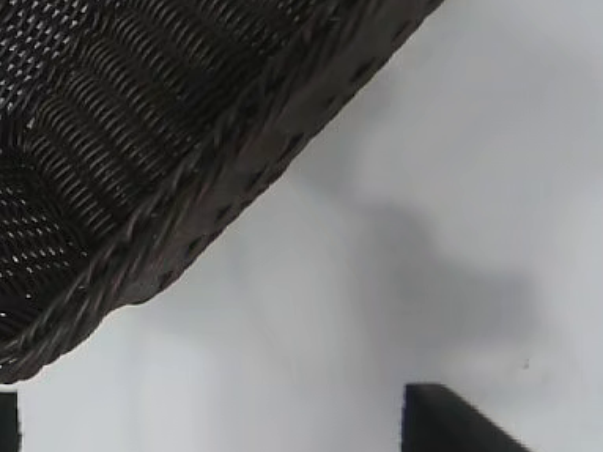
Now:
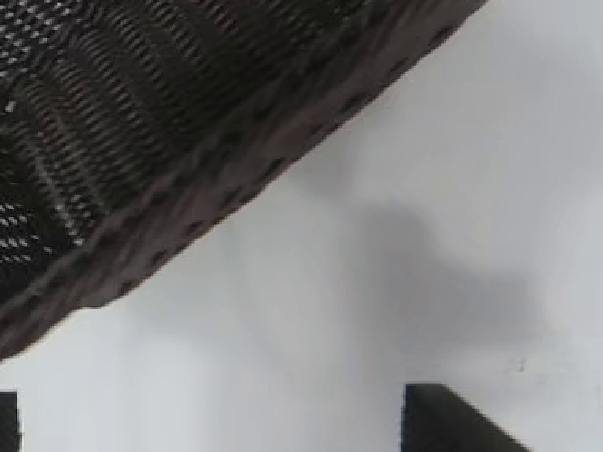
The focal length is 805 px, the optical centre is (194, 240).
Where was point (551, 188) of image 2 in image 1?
[555, 188]
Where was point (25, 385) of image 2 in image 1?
[30, 381]
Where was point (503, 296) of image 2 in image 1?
[505, 296]
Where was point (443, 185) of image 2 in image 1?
[446, 184]
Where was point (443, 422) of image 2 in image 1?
on the gripper
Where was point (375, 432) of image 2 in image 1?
[377, 431]
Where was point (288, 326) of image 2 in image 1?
[291, 325]
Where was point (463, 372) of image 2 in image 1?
[465, 372]
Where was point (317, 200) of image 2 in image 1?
[320, 199]
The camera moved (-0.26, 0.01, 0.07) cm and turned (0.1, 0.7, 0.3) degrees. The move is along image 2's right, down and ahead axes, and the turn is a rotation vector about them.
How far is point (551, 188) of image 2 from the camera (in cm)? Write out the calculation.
Same point in image 1: (555, 188)
Lens distortion: small
With the camera's turn undone = (555, 188) rotated by (-0.1, -0.7, -0.3) degrees = (543, 188)
Parallax in x = 543 − 551 = -8 px, too small to triangulate
Depth ≈ 30.5 cm
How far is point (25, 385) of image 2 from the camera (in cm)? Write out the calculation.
Same point in image 1: (30, 381)
Lens distortion: small
With the camera's turn undone = (30, 381) rotated by (-0.1, -0.7, -0.3) degrees = (20, 384)
Parallax in x = 20 − 25 = -5 px, too small to triangulate
Depth ≈ 39.6 cm
